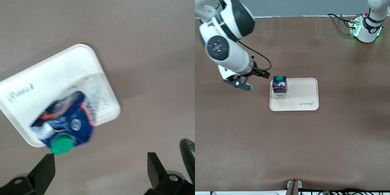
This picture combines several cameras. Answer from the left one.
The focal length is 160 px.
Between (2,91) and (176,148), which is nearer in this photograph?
(2,91)

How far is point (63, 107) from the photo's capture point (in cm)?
26.4

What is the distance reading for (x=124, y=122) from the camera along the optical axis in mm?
460

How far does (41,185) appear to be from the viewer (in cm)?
12.5

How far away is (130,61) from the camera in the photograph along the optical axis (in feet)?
1.273

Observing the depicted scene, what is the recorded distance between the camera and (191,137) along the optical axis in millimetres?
463

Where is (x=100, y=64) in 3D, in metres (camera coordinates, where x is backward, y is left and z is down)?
(-0.392, -0.007, -0.081)

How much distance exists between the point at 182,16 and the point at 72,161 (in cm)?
52.0

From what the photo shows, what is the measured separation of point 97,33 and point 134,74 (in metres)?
0.133

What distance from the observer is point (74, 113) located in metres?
0.244

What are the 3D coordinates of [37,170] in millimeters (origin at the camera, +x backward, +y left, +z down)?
(-122, 45, 55)

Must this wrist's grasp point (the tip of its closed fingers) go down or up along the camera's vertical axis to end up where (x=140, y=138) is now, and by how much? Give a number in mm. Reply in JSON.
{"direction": "down", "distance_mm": 68}

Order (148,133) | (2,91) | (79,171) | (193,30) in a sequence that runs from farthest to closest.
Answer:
(79,171)
(148,133)
(2,91)
(193,30)

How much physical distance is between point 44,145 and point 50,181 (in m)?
0.387

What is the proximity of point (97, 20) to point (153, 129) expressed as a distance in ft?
1.109

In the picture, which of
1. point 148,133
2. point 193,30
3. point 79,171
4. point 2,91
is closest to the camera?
point 193,30

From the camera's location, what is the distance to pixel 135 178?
0.552 meters

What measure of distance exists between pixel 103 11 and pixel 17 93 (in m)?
0.301

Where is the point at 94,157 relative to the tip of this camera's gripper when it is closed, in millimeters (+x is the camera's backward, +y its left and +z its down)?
(-360, 15, 140)

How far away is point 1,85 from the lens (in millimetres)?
431

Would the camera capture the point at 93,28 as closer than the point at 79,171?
Yes

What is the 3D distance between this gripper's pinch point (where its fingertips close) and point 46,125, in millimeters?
103

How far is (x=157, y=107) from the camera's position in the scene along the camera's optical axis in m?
0.433

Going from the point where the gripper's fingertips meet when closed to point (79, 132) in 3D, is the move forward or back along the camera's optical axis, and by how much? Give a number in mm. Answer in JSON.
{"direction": "forward", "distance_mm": 87}

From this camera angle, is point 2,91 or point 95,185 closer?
point 2,91

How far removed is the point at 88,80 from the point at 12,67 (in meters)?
0.196

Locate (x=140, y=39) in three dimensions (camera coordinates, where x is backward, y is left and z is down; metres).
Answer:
(-0.366, -0.103, -0.137)
